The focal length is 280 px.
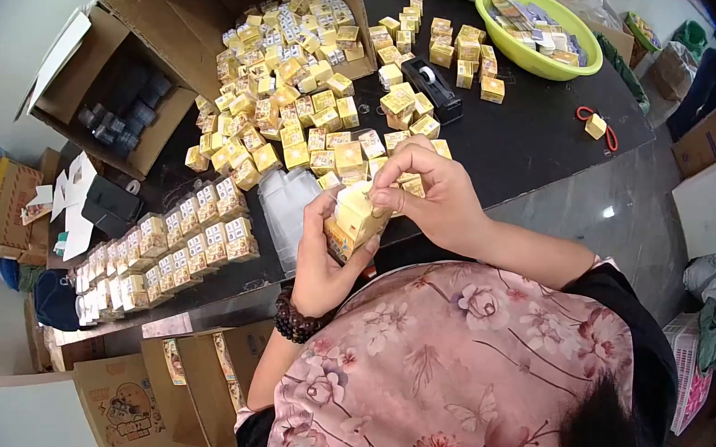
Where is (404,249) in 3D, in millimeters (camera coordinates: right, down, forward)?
(91, 50, 545)

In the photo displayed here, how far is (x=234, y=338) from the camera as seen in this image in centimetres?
71.7

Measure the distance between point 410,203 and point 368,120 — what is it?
386 mm

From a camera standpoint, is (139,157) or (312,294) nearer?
(312,294)

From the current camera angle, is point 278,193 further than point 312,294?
Yes

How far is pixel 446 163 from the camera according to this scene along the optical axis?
22.1cm

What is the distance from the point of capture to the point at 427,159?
0.730ft

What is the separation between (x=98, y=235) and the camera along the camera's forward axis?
62.2 centimetres

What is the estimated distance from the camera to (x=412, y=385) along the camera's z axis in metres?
0.19

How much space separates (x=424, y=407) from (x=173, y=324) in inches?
60.87

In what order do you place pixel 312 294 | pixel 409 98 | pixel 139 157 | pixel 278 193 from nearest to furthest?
pixel 312 294 → pixel 409 98 → pixel 278 193 → pixel 139 157

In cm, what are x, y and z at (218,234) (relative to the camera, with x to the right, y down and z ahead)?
(-28.2, 2.0, 51.6)

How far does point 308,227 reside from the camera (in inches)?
10.94

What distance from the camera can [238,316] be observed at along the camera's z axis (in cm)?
124.2

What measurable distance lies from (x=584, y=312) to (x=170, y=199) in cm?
83.7

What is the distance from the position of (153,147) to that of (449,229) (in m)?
0.86

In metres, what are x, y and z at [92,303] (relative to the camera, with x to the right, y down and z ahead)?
(-0.726, 0.212, 0.481)

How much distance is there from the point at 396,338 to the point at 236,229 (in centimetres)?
40.0

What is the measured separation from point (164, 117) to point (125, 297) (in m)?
0.57

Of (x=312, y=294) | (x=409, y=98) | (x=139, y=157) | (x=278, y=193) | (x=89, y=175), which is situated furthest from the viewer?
(x=89, y=175)

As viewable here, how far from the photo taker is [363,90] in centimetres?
60.1

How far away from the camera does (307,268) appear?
28.4 cm
